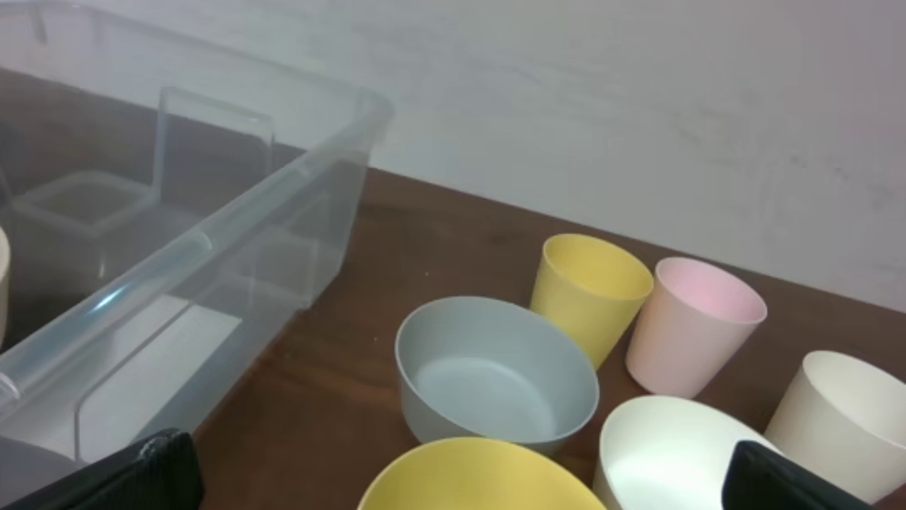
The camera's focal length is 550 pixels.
Are my finger tips less than 10cm off from the pale grey bowl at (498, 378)? Yes or no?
no
Is the pink cup at (701, 314) less than 50cm from the gripper's fingertips? Yes or no?
yes
Sideways move to line up with the yellow cup at (591, 310), please. A rough figure will do.
right: 8cm
Estimate the distance between the camera and the yellow cup at (591, 310). A rough figure will do.
34cm
